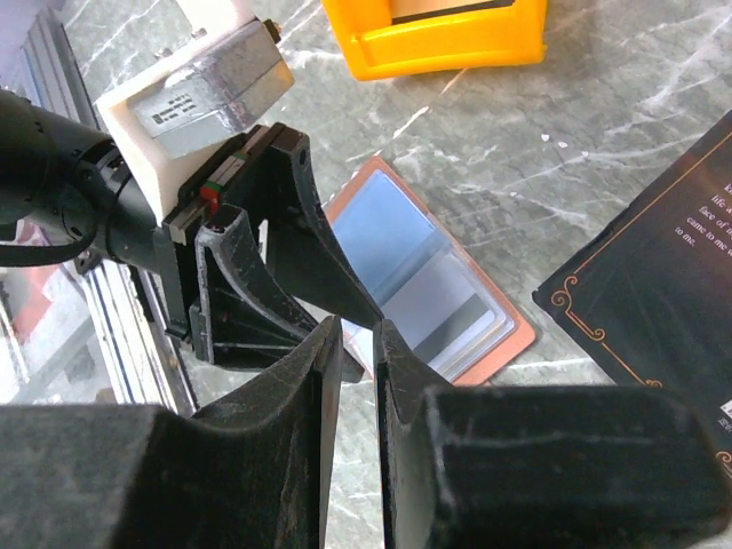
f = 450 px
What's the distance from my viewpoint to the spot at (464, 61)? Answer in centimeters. 24.9 centimeters
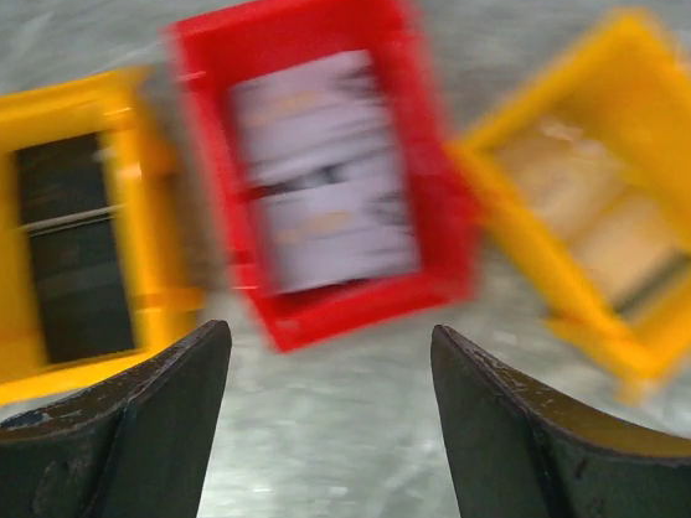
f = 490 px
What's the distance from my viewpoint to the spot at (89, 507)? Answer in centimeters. 6.2 centimeters
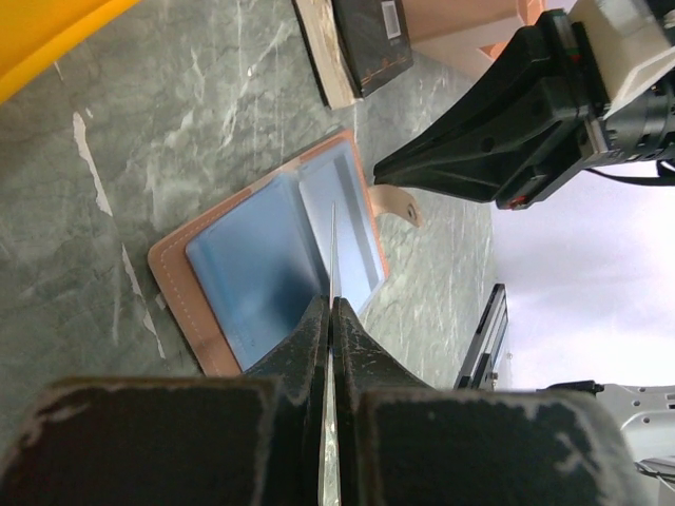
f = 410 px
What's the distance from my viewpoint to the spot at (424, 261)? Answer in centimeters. 37.9 centimeters
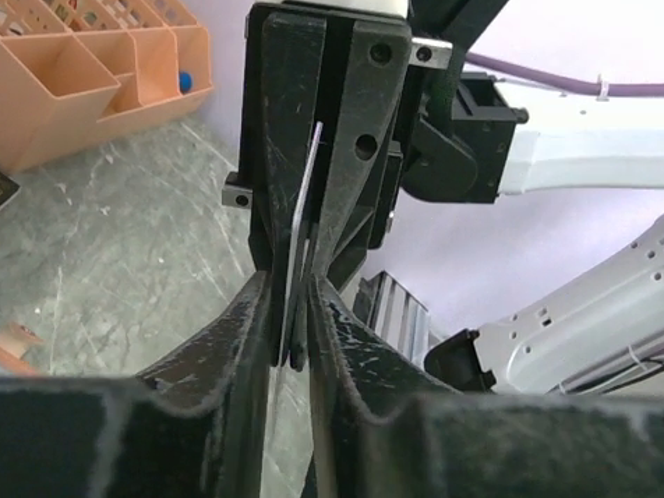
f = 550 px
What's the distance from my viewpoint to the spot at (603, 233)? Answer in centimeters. 71.9 centimeters
